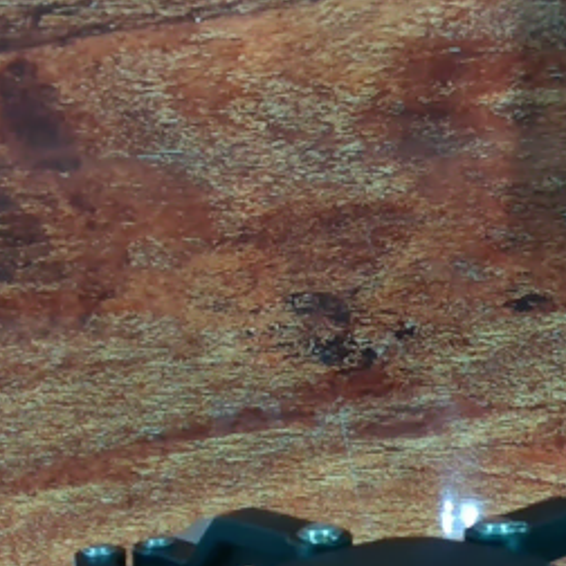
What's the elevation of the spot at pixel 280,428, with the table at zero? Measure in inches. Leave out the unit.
0.0
